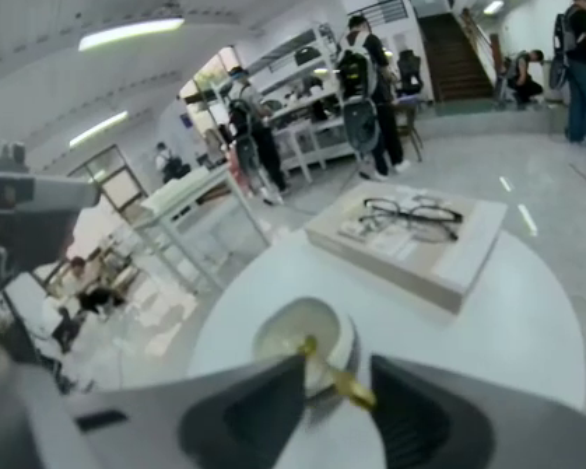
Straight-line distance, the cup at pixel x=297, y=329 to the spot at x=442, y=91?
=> 522.8 cm
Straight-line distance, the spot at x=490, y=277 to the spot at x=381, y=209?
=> 18.4 cm
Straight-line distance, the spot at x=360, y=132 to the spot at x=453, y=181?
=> 92.2 cm
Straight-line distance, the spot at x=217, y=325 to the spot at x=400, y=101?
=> 249.0 cm
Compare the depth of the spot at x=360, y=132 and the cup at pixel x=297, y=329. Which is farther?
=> The spot at x=360, y=132
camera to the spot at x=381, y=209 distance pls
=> 30.6 cm
